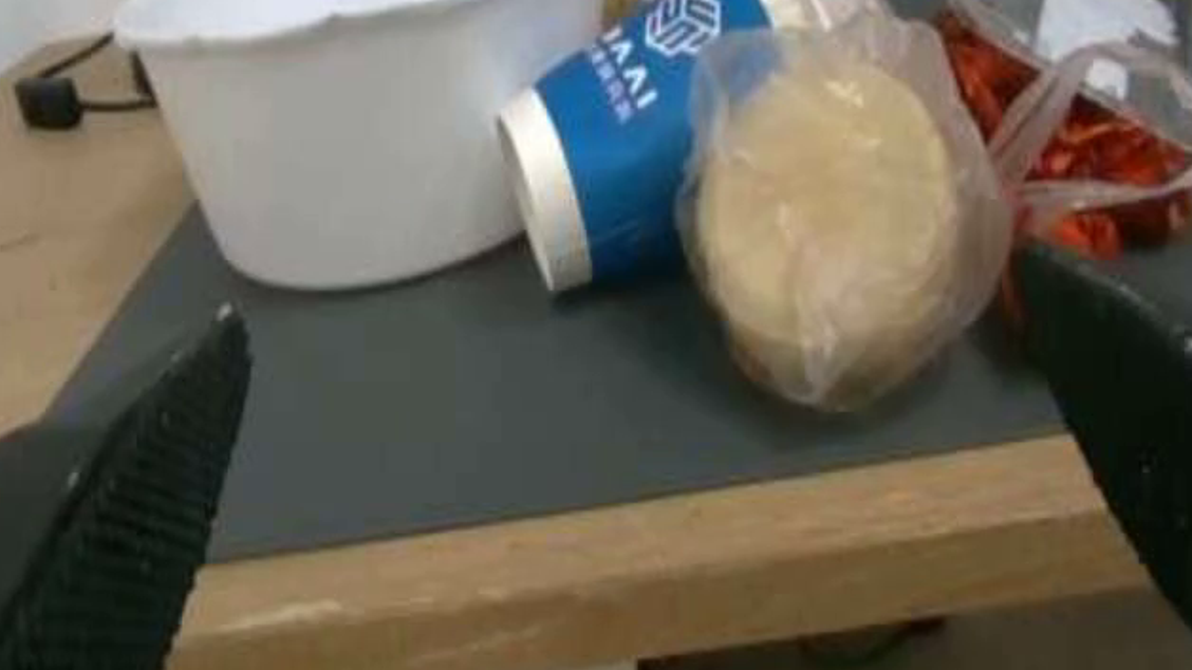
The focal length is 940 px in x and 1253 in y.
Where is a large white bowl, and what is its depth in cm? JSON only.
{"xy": [374, 71], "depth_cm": 33.7}
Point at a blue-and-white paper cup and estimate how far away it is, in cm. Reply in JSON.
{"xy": [621, 120], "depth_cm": 32.6}
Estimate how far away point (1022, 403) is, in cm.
26.5
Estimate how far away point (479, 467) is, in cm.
28.3
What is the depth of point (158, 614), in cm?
9.7
